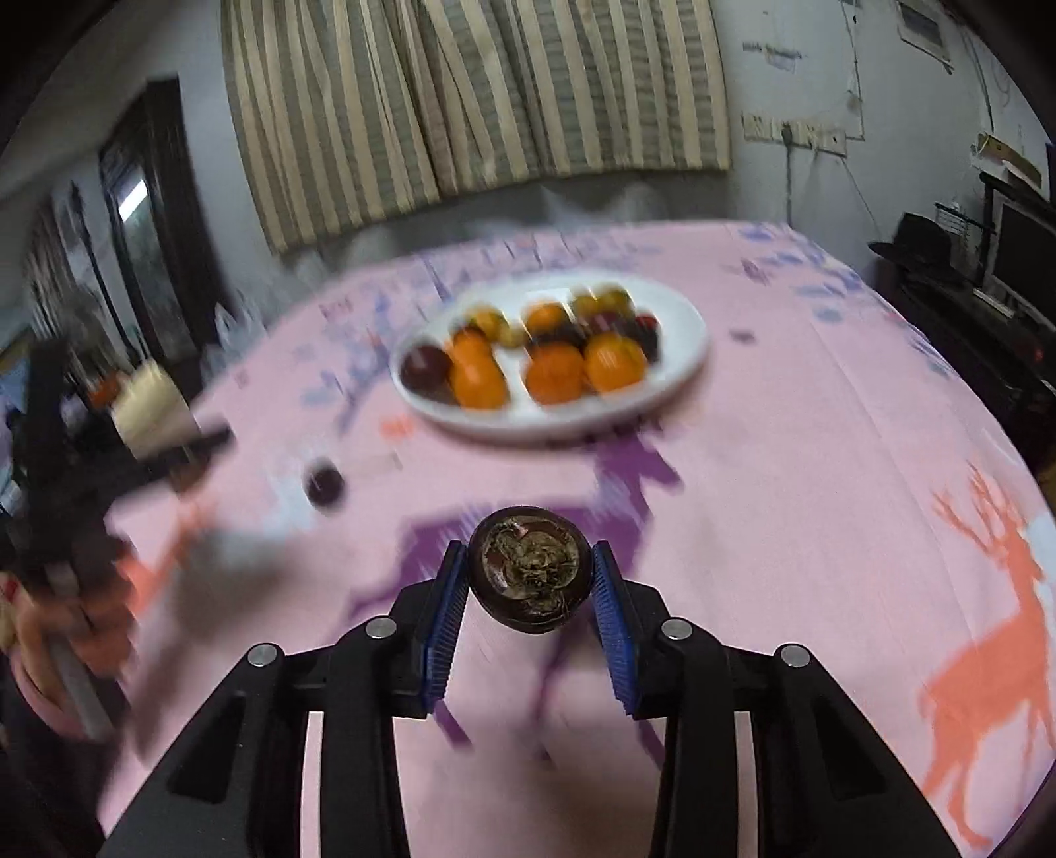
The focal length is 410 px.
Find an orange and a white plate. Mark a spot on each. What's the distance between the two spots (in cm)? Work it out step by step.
Orange: pixel (555, 370), depth ≈ 25.5 cm
White plate: pixel (684, 332), depth ≈ 29.4 cm
Difference in the image plane ≈ 11.2 cm
Depth difference = 29.4 - 25.5 = 3.9 cm
Total distance = sqrt(difference in the image plane^2 + depth difference^2) = sqrt(11.2^2 + 3.9^2) = 11.9 cm
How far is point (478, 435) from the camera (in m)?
0.273
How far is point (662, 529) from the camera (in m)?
0.193
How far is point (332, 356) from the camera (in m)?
0.431
